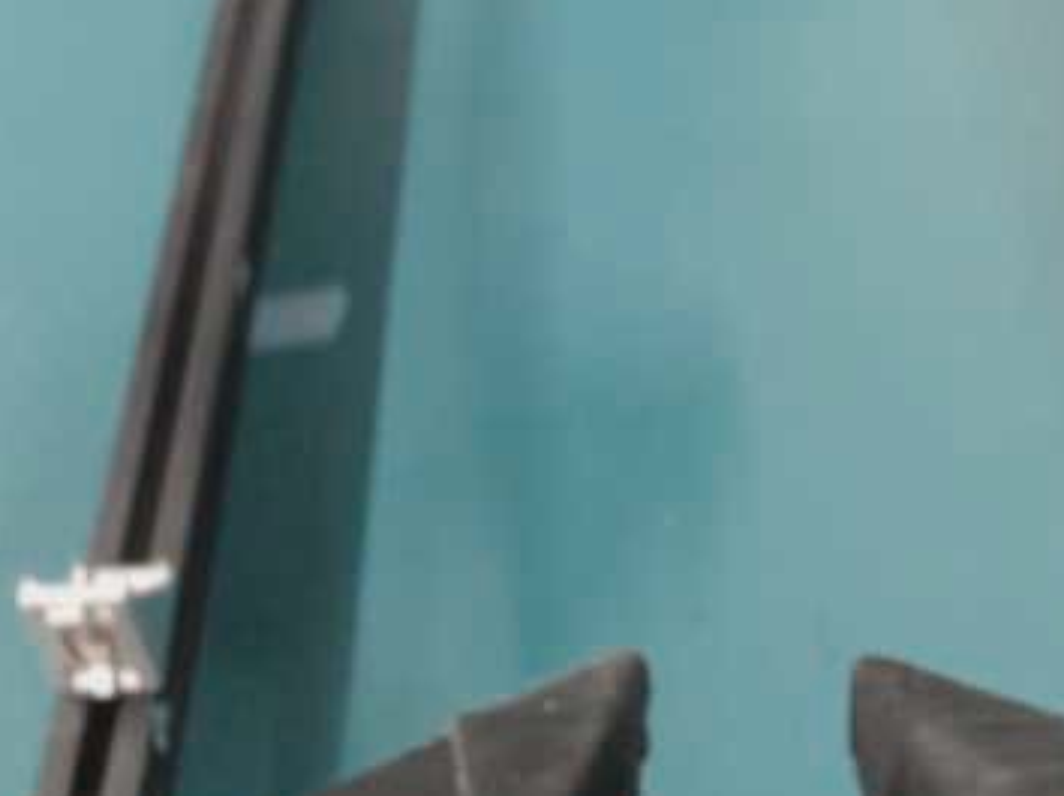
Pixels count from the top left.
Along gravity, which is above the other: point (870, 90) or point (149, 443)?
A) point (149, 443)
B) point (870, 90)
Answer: A
